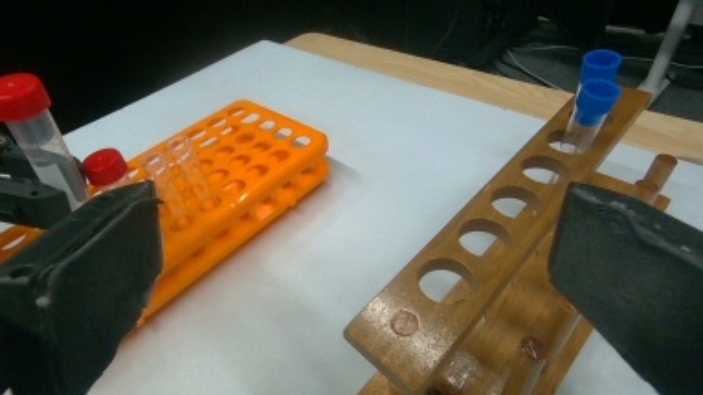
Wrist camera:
1. Please tell me how long the blue cap at (599, 94) is. (in m) Number only.
0.023
2. I'd like the distance from the camera to the blue cap at (599, 94). (in m) Number only.
0.197
